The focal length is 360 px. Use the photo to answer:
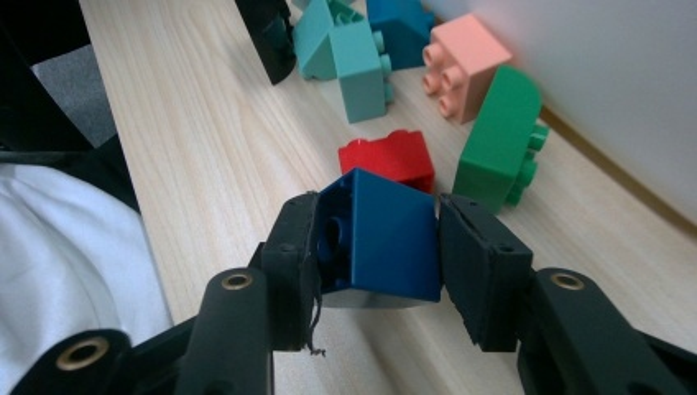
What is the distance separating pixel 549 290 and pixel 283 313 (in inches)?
2.02

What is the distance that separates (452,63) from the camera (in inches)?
5.82

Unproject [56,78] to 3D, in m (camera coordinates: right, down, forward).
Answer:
(-1.029, -0.427, 1.255)

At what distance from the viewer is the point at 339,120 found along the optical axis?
178 millimetres

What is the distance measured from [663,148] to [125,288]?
0.238 m

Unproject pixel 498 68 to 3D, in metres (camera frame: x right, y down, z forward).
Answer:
(0.059, -0.051, 0.138)

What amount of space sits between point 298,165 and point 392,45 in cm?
7.4

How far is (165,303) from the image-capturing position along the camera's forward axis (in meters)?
0.164

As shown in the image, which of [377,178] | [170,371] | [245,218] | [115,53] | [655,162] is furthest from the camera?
[115,53]

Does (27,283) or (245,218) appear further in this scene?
(27,283)

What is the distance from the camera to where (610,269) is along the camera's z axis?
5.08 inches

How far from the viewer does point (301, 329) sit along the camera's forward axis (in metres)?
0.075

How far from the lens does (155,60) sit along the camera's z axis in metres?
0.222

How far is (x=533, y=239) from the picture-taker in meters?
0.138

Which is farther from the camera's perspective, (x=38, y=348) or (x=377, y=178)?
(x=38, y=348)

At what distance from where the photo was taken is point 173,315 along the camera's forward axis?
0.146m

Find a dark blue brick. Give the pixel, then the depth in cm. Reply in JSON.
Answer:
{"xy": [382, 239], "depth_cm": 8.8}

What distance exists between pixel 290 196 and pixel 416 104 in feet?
0.252
